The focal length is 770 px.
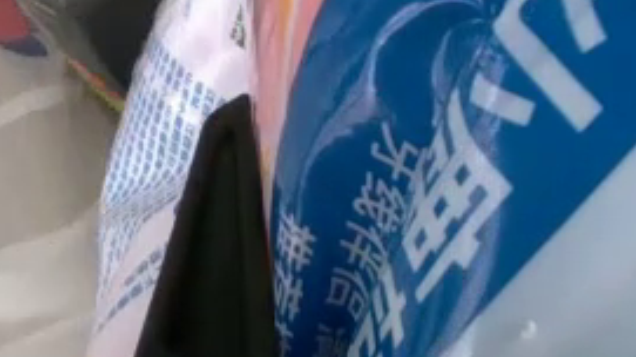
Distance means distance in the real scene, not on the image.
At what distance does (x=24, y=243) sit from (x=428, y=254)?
229 mm

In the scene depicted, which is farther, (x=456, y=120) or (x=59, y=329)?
(x=59, y=329)

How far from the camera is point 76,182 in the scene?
272 mm

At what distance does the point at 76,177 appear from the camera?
0.272 metres

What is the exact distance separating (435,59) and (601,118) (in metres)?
0.015

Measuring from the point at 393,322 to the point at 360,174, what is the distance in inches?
0.54

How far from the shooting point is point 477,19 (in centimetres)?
6.3

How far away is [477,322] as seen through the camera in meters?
0.062

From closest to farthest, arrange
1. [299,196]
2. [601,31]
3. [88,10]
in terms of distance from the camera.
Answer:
[601,31] < [299,196] < [88,10]

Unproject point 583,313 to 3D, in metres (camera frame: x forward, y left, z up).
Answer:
(0.059, -0.019, -0.010)

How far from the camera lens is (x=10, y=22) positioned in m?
0.290

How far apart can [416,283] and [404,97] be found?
1.6 cm

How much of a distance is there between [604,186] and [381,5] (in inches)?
0.99

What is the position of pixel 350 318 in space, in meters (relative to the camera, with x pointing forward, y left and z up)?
(0.076, -0.003, -0.014)

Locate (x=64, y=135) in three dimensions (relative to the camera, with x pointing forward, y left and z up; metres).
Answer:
(0.279, 0.095, 0.016)

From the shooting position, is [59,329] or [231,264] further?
[59,329]

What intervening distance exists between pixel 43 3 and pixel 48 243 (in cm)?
10.1

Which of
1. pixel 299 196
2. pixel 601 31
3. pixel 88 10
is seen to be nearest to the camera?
pixel 601 31

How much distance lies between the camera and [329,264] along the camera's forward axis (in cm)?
7.7

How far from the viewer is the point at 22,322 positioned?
0.241 metres

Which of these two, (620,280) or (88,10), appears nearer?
(620,280)

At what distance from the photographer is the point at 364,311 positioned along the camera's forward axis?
0.242 feet

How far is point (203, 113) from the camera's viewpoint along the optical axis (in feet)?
0.391
